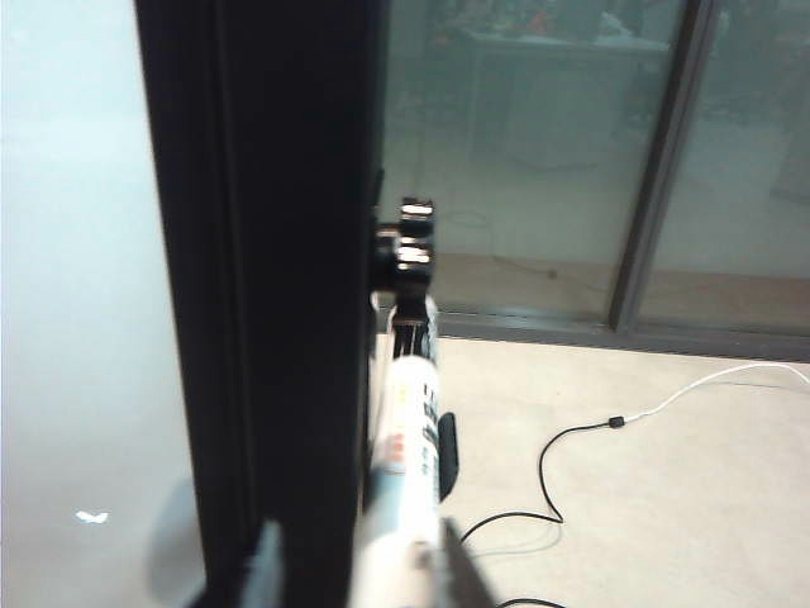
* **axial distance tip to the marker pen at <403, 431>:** 27 mm.
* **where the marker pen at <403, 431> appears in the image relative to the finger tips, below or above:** Above.
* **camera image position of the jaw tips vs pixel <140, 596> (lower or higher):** Higher.
